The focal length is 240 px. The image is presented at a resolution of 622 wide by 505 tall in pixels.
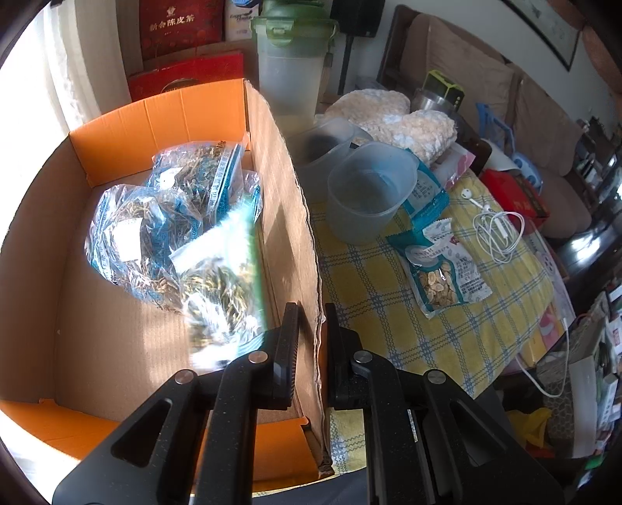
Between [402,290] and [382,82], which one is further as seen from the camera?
[382,82]

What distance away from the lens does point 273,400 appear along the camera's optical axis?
0.064m

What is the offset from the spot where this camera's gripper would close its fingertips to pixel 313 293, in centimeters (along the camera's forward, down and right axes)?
(-4.1, -1.9, 0.2)

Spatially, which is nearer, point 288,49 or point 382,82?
point 288,49

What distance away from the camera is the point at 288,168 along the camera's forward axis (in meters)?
0.119

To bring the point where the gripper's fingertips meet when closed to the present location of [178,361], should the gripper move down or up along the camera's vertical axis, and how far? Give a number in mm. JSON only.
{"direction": "down", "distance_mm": 44}

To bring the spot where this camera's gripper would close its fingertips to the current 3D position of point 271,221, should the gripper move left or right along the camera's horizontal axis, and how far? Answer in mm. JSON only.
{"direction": "left", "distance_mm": 26}

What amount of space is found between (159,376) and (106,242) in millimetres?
108

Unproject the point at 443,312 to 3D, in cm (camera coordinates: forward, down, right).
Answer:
(17.6, 5.3, 11.4)

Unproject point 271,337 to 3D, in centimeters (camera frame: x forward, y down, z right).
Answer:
(9.0, 3.5, -1.5)

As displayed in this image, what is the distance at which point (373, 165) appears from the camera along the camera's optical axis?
0.198m

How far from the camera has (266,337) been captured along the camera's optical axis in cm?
9.1

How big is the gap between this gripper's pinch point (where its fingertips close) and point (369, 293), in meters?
0.070

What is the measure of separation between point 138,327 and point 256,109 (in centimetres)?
20.8

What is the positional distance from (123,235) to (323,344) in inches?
6.11

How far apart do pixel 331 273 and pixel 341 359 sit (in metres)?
0.116

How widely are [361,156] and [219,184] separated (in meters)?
0.123

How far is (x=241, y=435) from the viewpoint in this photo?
4.4 cm

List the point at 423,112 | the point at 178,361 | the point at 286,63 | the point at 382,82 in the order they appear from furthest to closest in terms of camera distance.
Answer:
the point at 382,82, the point at 423,112, the point at 286,63, the point at 178,361

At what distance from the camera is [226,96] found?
199 millimetres

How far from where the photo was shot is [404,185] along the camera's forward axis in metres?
0.175

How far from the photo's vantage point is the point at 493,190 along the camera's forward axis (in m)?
0.336

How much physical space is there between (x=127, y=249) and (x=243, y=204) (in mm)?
98

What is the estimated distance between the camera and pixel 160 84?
1.277ft

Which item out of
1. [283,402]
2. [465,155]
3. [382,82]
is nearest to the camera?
[283,402]

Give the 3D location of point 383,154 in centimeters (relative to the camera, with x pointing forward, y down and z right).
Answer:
(18.5, -8.1, 6.3)
